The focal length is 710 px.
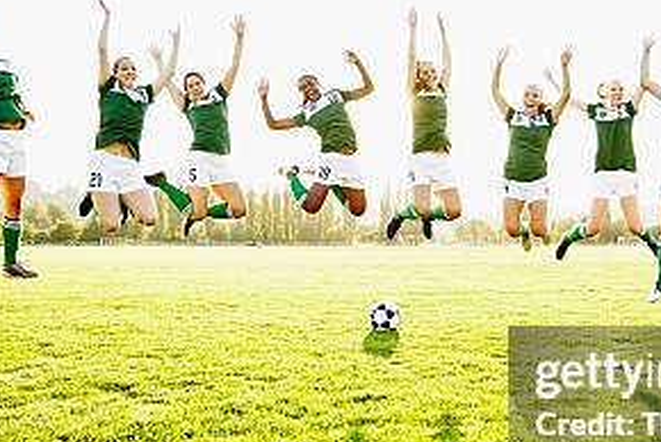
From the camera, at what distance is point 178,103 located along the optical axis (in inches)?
331

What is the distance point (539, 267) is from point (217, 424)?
3827cm

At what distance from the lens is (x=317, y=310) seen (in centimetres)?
2266

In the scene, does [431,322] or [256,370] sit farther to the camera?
[431,322]

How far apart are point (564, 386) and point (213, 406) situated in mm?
6175

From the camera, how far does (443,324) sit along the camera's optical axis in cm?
1931

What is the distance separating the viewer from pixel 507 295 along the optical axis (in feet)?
88.8

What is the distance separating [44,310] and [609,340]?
1689cm

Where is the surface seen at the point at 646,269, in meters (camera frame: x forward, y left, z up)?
(41.01, -19.02, -2.97)

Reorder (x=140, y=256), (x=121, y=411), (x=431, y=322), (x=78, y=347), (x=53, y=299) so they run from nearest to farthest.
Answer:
(x=121, y=411) < (x=78, y=347) < (x=431, y=322) < (x=53, y=299) < (x=140, y=256)

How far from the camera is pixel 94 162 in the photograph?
312 inches

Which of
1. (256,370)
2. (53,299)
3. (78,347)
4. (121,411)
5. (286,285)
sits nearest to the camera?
(121,411)

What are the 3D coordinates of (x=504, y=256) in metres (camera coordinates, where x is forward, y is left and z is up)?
(68.61, -17.37, -3.56)

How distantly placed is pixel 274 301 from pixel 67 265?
31524mm

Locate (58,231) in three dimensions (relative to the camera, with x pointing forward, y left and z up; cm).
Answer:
(1204, 446, -19)

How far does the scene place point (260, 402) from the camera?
36.5 ft

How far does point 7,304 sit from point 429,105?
20.4m

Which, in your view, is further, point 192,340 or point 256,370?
point 192,340

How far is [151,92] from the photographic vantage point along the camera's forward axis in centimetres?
801

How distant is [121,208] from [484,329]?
1232 cm

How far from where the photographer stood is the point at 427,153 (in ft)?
27.8

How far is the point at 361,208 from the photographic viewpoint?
8432 millimetres

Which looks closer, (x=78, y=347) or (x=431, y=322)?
(x=78, y=347)
